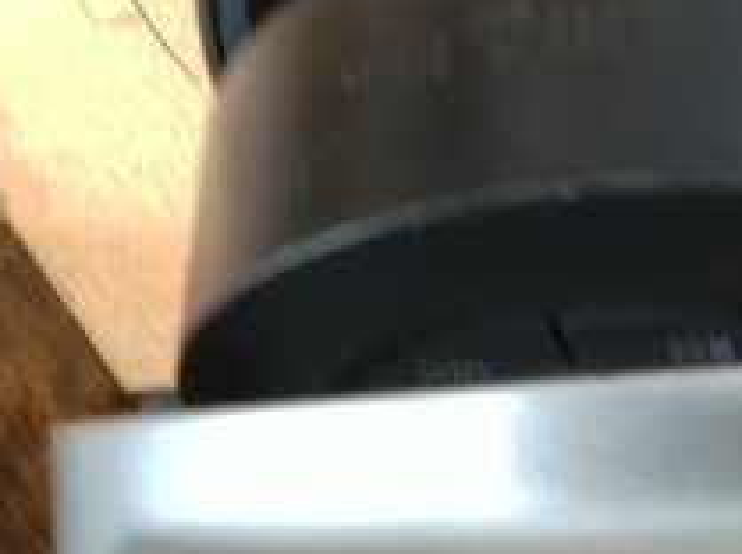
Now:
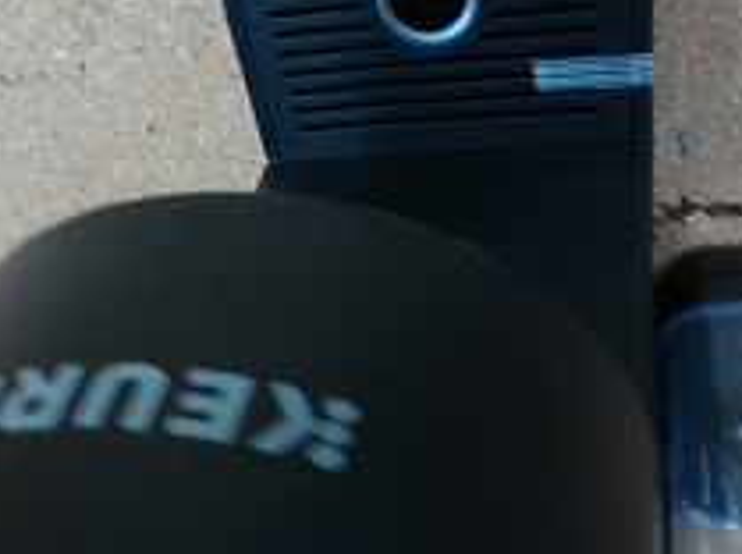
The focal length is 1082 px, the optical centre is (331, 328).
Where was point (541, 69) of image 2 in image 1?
out of view
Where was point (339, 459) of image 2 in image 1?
moved
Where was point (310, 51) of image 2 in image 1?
out of view
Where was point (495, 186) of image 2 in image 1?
out of view
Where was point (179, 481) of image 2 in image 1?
moved
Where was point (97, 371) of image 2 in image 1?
moved
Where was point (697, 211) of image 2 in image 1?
out of view
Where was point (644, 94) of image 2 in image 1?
out of view
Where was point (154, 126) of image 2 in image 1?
out of view
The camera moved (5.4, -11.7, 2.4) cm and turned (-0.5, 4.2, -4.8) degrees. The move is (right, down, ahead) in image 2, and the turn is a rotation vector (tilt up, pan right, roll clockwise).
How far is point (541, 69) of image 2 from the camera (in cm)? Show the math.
Same point in image 1: out of view, so can't triangulate
Depth ≈ 30.9 cm
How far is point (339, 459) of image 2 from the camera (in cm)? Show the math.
Same point in image 1: it moved, so can't triangulate
Depth ≈ 11.7 cm
